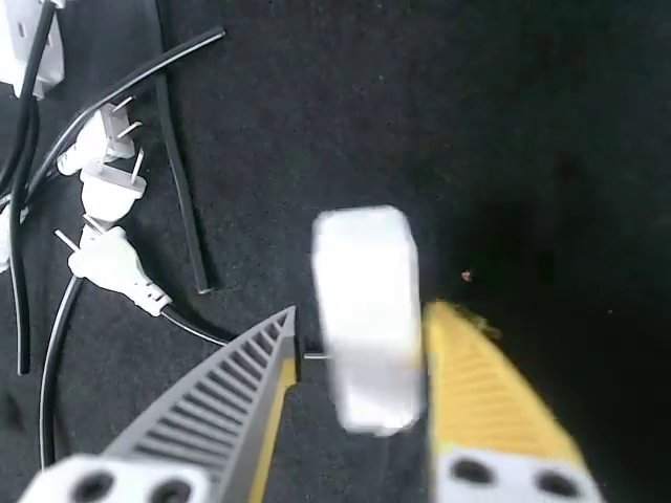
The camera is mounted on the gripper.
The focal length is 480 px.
Please give distance of the surface at (496,270) from the surface at (267,250). -> 7.9 centimeters.
If you measured from the camera, would the surface at (267,250) or the surface at (496,270) be closer? -> The surface at (496,270).
closest to cam between the surface at (592,374) and the surface at (418,241)? -> The surface at (592,374).
What is the true 3D distance from the surface at (636,149) to the surface at (592,374)? -> 6.2 centimeters.
